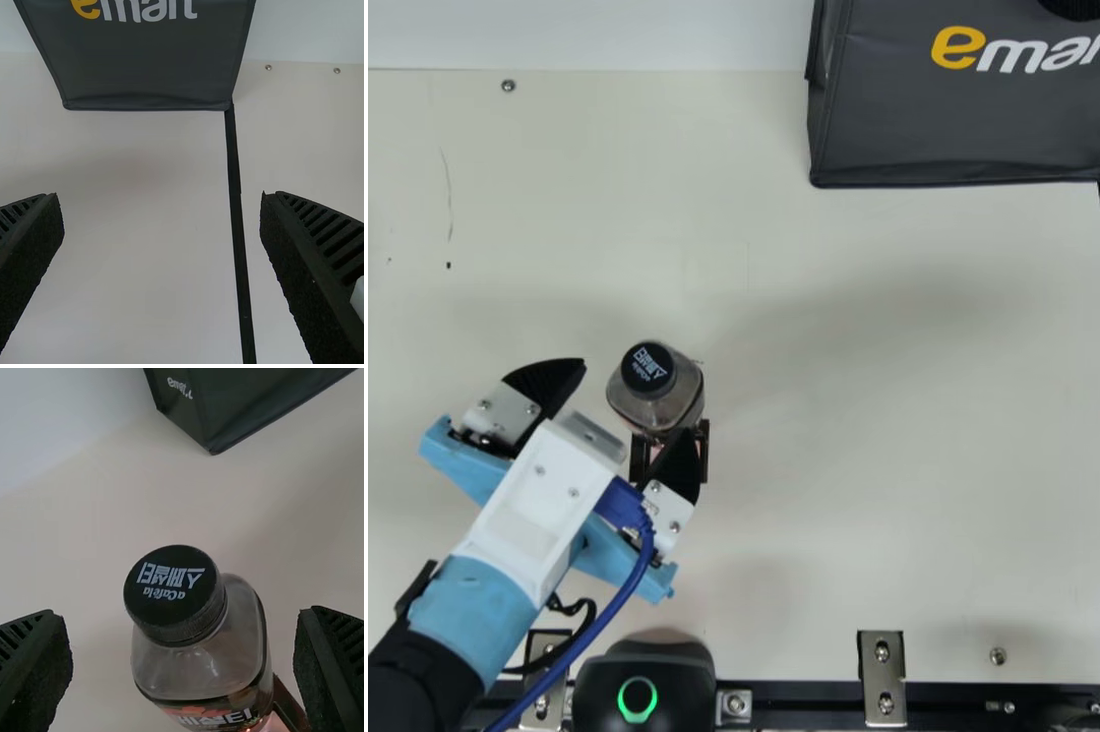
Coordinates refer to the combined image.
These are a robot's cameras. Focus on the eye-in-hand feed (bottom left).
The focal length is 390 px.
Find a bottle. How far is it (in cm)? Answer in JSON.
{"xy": [200, 648], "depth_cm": 16.5}
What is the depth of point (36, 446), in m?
0.460
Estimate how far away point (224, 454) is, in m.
0.436
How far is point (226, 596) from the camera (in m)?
0.164
